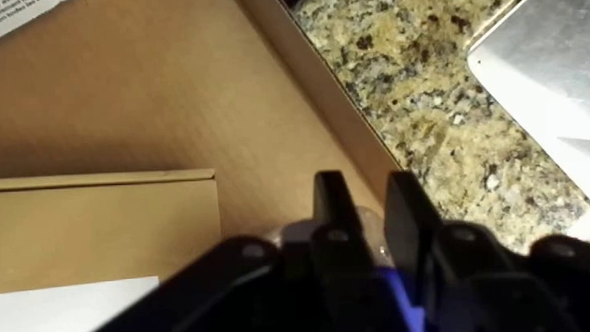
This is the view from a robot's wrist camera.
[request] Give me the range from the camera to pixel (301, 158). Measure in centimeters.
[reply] 35.2 cm
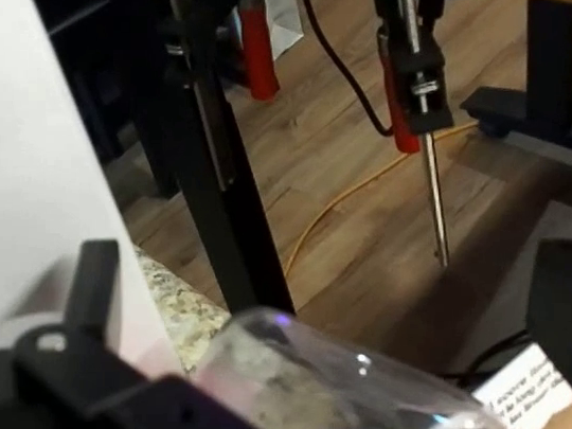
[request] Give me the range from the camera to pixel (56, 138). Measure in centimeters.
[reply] 14.9 cm
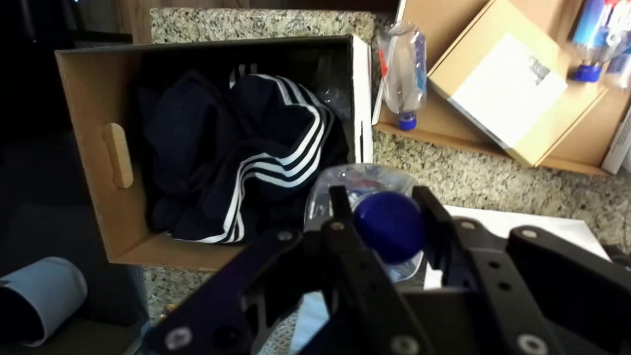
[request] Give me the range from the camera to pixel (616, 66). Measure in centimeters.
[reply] 55.2 cm
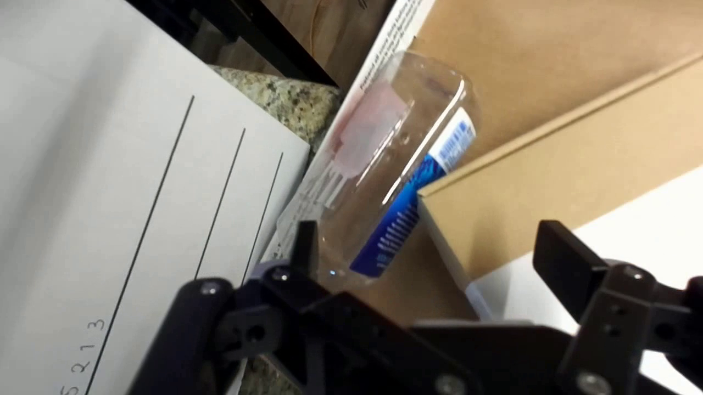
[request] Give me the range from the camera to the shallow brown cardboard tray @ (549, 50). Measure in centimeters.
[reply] 25.7 cm
